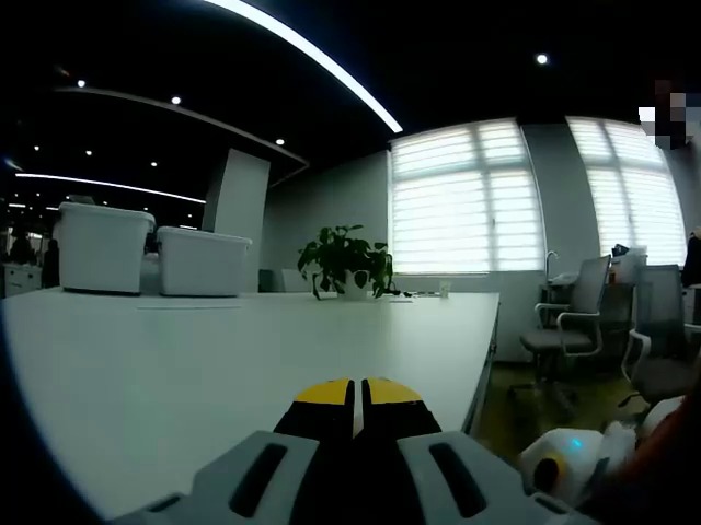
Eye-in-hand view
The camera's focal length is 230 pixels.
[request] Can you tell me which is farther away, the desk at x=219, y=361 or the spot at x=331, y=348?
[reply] spot at x=331, y=348
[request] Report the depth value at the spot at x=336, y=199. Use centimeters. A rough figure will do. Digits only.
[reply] 329
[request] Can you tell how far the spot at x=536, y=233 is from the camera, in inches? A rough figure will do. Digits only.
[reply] 72
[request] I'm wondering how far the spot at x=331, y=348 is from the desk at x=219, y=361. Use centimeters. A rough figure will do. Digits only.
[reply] 14
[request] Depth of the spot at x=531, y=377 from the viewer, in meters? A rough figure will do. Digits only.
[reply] 1.46
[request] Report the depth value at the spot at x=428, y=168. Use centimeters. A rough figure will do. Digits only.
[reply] 255
